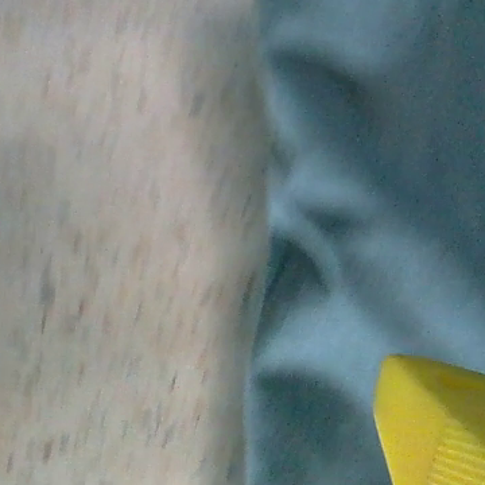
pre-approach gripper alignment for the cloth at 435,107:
right: 7.8 centimeters, then up: 2.2 centimeters
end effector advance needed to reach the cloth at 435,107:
9.0 centimeters
